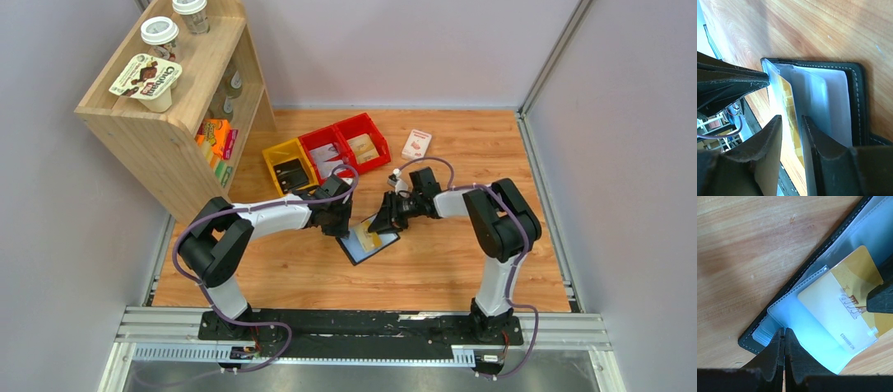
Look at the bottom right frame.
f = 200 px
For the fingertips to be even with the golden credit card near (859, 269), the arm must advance 21 mm.
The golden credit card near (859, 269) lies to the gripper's right.
